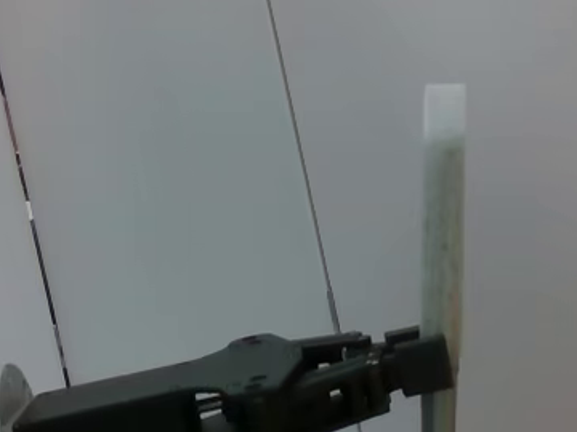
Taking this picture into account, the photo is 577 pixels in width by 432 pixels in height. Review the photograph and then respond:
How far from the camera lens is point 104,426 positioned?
12.65 inches

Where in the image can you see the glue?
[443, 264]

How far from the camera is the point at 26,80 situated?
0.974 m

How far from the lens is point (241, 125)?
0.763 metres

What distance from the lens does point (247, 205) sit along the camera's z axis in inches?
30.35

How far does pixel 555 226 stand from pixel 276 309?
0.262 m

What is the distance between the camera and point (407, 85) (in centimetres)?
64.0

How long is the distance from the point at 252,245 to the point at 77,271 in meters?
0.261

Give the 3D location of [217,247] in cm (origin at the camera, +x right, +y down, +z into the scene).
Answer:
(-5.9, 2.6, 80.6)

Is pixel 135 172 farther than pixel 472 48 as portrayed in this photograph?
Yes

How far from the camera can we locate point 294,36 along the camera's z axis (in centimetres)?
70.9

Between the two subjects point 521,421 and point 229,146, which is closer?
point 521,421

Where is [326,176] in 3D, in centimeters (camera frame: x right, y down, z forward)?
(2.7, -2.8, 70.5)

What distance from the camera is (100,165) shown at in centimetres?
90.8

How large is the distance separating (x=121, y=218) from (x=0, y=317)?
0.182 m

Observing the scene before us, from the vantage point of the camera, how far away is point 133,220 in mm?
884

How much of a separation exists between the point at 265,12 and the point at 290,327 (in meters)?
0.239

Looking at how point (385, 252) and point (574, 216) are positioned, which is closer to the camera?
point (574, 216)
